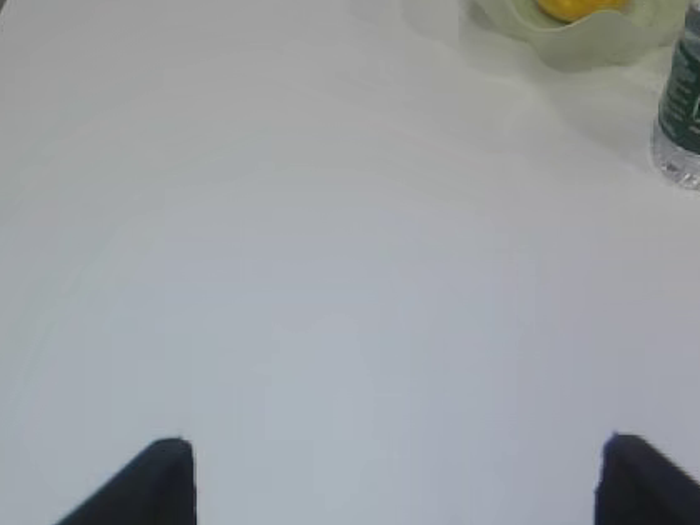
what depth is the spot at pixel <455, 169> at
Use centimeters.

48.8 centimeters.

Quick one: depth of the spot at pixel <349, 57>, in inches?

22.3 inches.

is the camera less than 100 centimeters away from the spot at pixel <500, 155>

Yes.

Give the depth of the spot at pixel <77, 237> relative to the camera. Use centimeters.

47.3 centimeters.

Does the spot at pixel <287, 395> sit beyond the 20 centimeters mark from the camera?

Yes.

